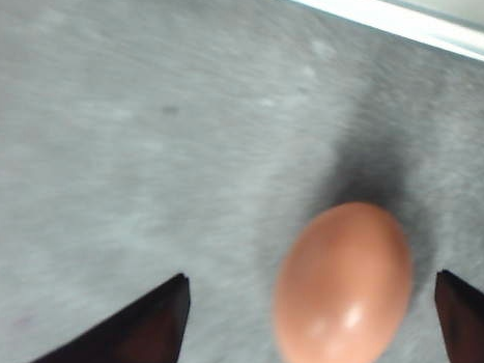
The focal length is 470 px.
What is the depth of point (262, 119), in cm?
19.1
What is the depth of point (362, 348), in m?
0.141
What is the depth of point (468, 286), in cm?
11.0
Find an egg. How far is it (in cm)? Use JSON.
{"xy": [343, 282], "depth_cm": 14.1}
